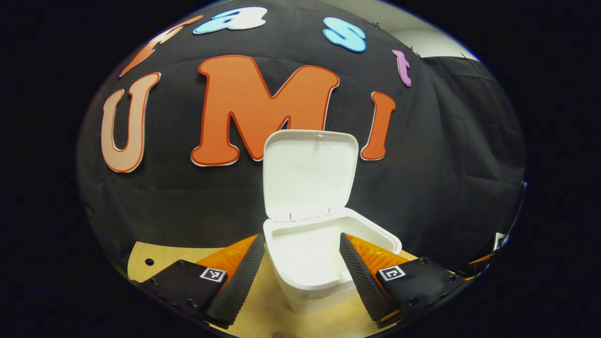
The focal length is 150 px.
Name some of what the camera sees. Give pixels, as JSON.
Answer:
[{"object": "white desktop bin", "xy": [324, 263]}]

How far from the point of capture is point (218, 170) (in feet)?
1.115

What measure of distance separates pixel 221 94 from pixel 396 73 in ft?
2.371

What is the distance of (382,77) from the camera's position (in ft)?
1.369

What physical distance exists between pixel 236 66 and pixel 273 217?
1.277ft

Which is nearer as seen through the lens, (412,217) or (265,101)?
(265,101)

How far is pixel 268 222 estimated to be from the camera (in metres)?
0.278

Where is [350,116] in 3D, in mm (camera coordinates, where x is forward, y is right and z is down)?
(409, 154, -190)

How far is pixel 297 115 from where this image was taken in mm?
352

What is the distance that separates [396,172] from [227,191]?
65.7cm

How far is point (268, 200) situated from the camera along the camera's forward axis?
0.888ft

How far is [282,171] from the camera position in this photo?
0.860 ft

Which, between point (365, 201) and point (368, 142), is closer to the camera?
point (368, 142)

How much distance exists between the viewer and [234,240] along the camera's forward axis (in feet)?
1.511

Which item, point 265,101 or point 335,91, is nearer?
point 265,101

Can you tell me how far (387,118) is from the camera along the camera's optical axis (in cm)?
46.9

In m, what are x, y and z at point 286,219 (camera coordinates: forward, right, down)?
(0.299, -0.029, 0.114)

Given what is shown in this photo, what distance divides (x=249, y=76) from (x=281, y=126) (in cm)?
16.4
